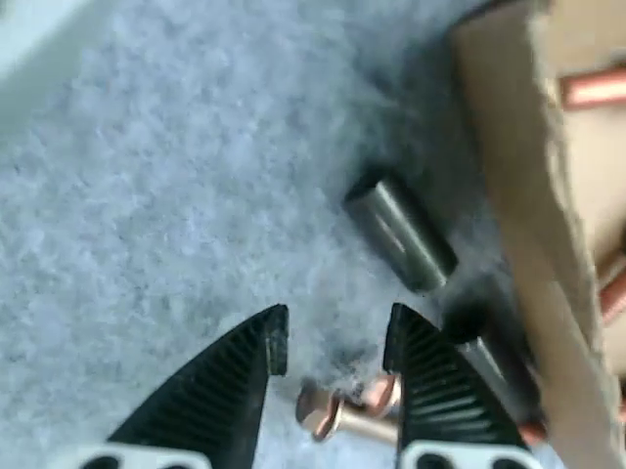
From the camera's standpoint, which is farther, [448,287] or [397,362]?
[448,287]

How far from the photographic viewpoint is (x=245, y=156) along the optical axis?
0.129 meters

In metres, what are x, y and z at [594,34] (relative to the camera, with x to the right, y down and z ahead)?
(0.075, -0.056, 0.123)

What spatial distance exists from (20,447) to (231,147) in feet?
0.424

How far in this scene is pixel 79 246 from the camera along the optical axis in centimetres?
13.3

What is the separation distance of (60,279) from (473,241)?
12.9cm

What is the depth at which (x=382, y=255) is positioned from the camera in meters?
0.133

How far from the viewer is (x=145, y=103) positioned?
12.3 cm

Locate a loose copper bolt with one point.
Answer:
[342,411]

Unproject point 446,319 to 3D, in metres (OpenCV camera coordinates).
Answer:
(0.041, 0.028, 0.147)

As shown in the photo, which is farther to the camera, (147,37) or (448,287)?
(448,287)

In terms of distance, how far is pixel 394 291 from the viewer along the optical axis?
0.143 m

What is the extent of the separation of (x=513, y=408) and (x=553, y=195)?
8.5 cm

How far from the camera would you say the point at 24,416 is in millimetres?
148

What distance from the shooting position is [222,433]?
83 millimetres

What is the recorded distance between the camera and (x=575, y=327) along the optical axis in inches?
3.91

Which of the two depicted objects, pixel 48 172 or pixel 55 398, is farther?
pixel 55 398
